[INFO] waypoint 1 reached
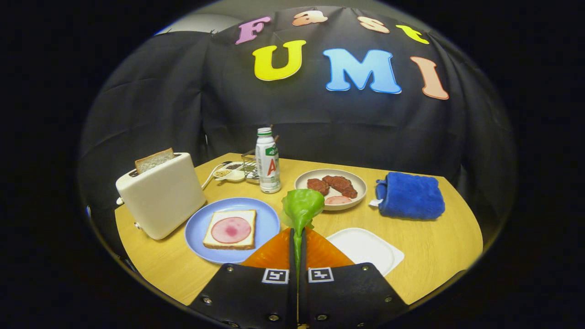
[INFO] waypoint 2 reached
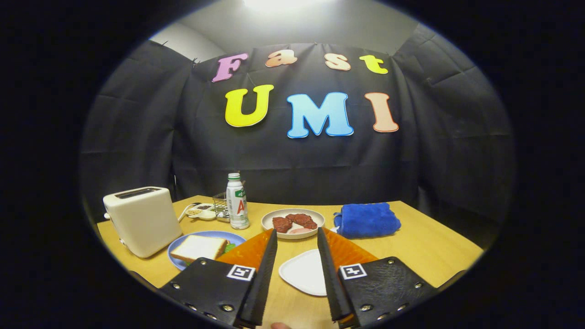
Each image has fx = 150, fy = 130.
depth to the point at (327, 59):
70.4 centimeters
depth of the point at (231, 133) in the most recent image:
78.4 centimeters
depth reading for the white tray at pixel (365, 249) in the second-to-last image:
20.7 centimeters
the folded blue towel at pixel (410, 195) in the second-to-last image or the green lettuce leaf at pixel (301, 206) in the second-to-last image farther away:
the folded blue towel
